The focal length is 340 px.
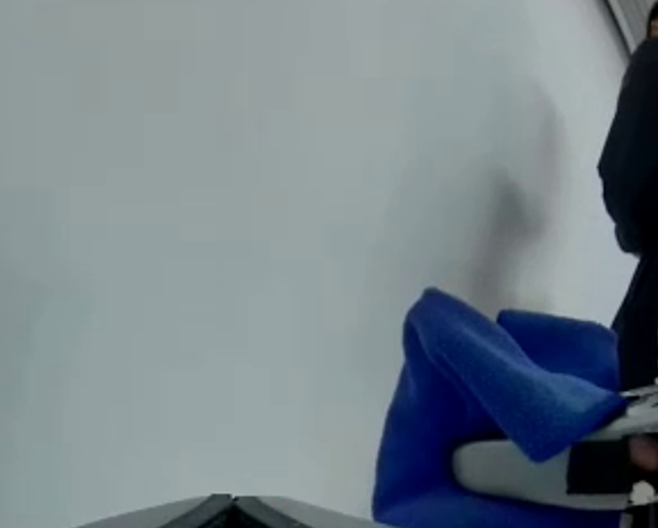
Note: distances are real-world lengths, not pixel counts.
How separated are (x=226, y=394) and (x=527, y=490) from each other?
0.327 meters

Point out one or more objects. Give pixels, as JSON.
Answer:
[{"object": "cloth", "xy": [490, 422]}]

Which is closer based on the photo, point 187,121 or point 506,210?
point 187,121

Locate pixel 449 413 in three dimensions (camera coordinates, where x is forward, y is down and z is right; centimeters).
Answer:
(15.1, 6.5, 5.8)

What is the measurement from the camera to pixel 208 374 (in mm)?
354

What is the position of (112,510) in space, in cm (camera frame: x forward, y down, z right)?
(28.1, 28.9, -23.9)

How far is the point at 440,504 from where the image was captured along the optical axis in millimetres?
135

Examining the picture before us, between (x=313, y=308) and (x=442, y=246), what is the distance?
10.69 inches

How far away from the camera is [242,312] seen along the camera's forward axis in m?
0.375

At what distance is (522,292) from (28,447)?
3.140 feet

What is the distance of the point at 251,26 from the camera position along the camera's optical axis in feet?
1.195

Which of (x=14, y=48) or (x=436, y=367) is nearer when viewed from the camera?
(x=436, y=367)

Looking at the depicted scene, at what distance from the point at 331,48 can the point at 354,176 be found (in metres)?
0.168

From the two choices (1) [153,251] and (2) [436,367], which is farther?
(1) [153,251]

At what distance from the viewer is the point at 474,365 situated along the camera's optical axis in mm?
125

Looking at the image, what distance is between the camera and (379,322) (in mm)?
512

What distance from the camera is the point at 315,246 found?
0.431 m

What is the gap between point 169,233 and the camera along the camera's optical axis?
0.320 meters
